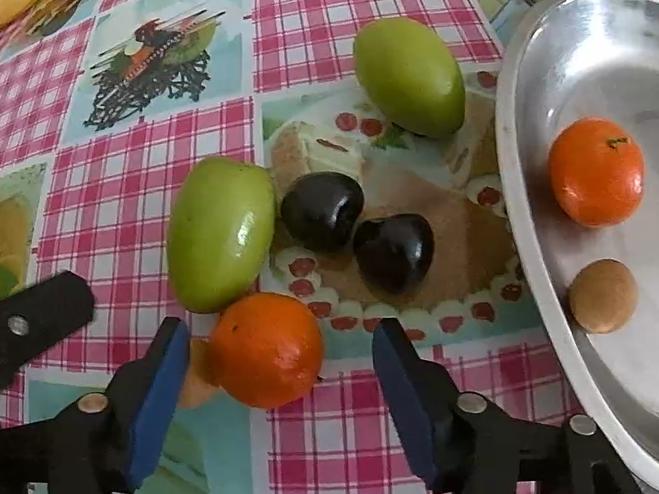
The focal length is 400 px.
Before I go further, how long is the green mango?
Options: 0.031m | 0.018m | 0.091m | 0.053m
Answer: 0.053m
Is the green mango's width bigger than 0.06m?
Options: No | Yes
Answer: No
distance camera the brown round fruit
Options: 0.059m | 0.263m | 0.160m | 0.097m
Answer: 0.097m
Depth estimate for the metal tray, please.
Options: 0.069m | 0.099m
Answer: 0.099m
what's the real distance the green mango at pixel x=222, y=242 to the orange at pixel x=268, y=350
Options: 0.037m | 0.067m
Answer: 0.037m
